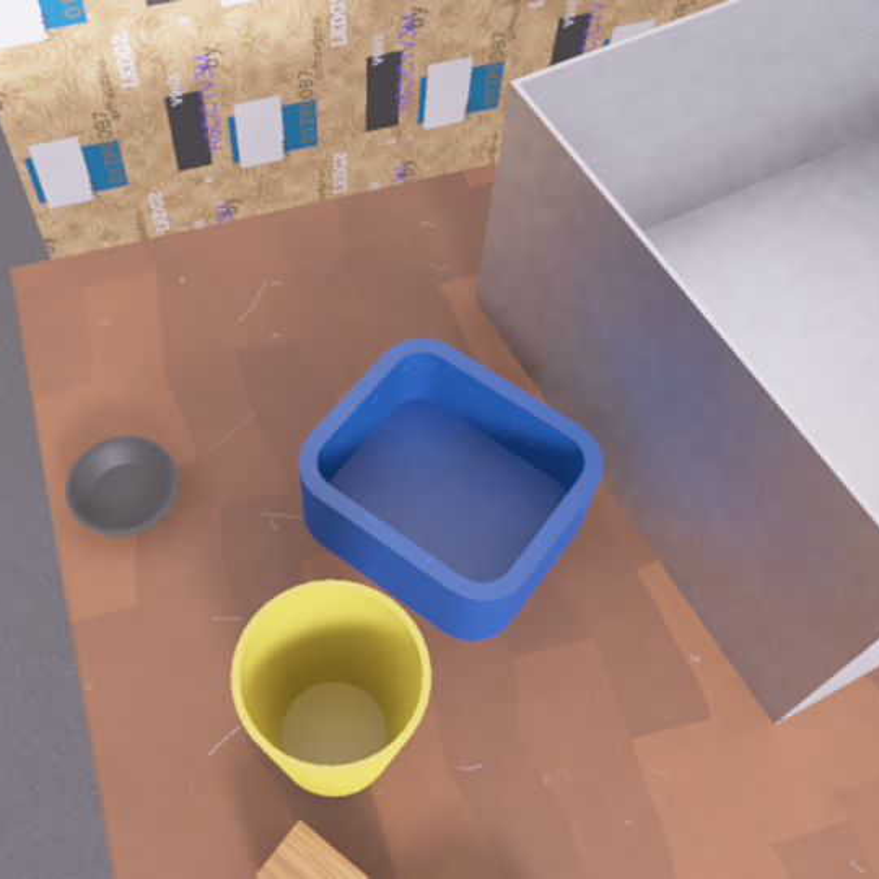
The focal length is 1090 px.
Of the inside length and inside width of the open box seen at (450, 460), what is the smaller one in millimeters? 92 mm
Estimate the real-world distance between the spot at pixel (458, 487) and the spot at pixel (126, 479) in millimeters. 175 mm
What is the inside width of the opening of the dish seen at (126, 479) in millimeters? 54 mm
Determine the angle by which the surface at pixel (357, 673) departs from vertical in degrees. 8°
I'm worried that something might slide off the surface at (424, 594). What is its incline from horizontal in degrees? 90°
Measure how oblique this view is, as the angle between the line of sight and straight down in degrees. 30°
